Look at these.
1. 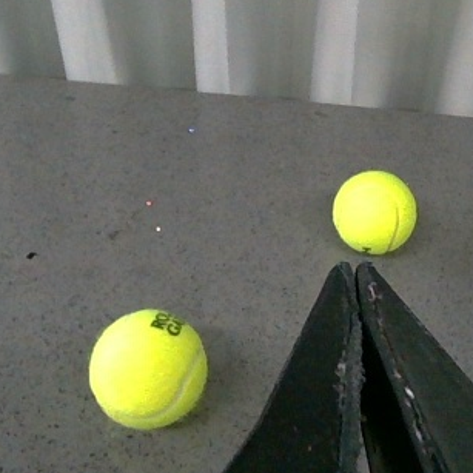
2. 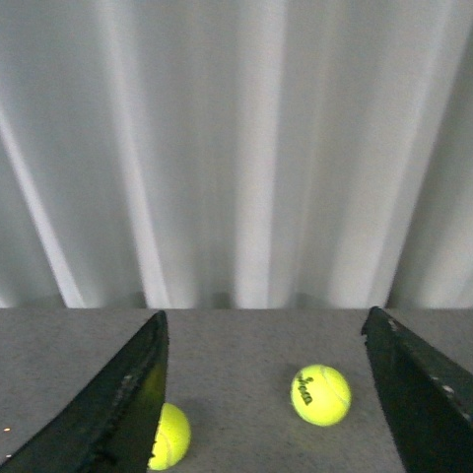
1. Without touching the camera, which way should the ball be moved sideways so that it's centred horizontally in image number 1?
right
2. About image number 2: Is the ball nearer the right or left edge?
right
